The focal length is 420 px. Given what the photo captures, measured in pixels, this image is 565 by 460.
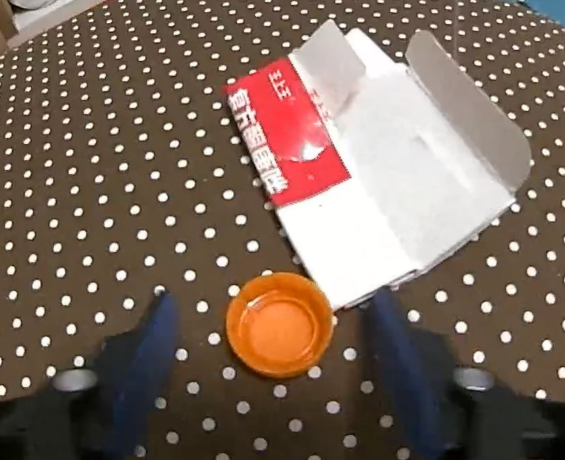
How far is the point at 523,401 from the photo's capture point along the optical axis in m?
0.07

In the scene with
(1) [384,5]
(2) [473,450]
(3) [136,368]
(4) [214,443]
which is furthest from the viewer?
(1) [384,5]

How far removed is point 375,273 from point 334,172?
4.0 centimetres

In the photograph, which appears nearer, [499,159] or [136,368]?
[136,368]

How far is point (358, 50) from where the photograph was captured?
0.16 meters

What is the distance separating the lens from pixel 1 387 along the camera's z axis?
4.73 inches

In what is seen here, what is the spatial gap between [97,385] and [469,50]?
21.8cm

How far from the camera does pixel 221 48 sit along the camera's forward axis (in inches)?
7.96

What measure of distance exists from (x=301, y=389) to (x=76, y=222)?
0.11 meters

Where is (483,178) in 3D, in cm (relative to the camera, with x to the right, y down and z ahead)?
(6.5, -1.6, 12.5)

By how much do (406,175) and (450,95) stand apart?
3.1 cm

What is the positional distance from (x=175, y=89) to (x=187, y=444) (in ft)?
0.51

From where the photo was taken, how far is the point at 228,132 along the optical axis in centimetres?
17.1

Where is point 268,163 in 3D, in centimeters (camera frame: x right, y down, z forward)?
(-0.5, -2.4, 15.1)

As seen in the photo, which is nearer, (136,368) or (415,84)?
(136,368)

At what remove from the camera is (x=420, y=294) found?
0.13m

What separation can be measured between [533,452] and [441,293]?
73 millimetres

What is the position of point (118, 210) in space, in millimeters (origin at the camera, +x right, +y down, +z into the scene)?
(-64, -7, 155)

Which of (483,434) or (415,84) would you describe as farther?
(415,84)

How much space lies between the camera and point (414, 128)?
0.14 m

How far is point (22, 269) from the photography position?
0.471ft

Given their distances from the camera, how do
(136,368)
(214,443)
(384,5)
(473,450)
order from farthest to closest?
(384,5) → (214,443) → (136,368) → (473,450)

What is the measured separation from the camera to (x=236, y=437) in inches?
4.43
